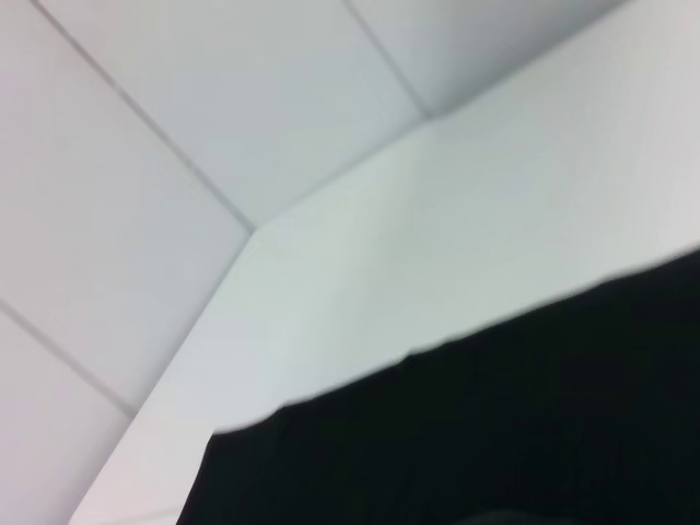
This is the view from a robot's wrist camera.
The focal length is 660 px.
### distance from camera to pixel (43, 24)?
Depth: 105.2 cm.

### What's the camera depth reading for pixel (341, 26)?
Roughly 95.1 cm from the viewpoint.

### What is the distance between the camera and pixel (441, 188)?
It's about 78.0 cm away.

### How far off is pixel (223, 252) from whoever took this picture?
I'd say 117.3 cm.

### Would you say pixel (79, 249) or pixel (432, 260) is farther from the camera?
Looks like pixel (79, 249).

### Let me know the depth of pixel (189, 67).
It's about 106.2 cm away.

